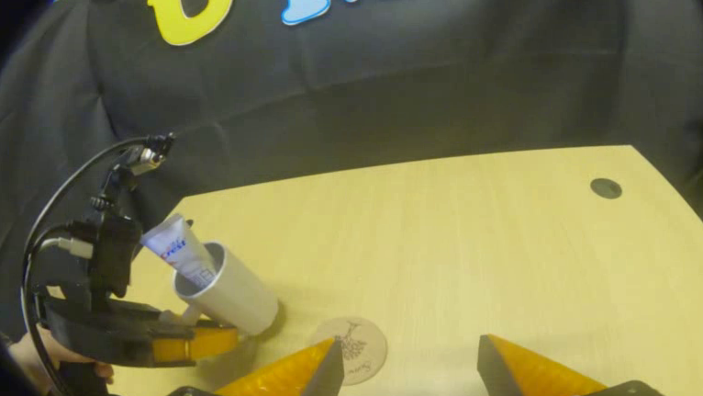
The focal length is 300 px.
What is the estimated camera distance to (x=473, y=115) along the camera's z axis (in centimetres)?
50.5

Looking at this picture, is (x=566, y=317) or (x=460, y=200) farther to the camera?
(x=460, y=200)

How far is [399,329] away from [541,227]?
240 millimetres

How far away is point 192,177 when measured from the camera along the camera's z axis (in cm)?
80.3

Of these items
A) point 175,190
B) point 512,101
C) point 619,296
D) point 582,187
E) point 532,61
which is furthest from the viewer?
point 175,190

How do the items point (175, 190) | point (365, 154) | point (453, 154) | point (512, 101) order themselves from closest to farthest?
point (512, 101), point (453, 154), point (365, 154), point (175, 190)

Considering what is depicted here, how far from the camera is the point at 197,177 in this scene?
80.0 centimetres

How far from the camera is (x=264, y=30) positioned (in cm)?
53.0

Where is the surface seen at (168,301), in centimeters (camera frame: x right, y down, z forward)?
(-33.9, 19.5, 42.1)

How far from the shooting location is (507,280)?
11.28 inches

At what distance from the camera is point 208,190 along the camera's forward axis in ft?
2.705

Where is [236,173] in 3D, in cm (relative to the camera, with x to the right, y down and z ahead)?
(-32.1, -8.0, 77.0)

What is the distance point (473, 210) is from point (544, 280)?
167 millimetres

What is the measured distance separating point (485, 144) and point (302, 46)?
43.9 cm

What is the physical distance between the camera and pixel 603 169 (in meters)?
0.379

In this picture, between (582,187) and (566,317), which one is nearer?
(566,317)

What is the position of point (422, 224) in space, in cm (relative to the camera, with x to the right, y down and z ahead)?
(10.2, 4.3, 41.3)

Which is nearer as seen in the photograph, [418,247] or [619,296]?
[619,296]

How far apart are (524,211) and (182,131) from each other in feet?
2.811

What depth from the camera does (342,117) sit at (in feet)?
1.954

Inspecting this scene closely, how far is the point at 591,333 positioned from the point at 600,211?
0.719ft

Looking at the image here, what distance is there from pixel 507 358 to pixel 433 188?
39.9 centimetres

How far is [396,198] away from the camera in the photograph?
19.21 inches
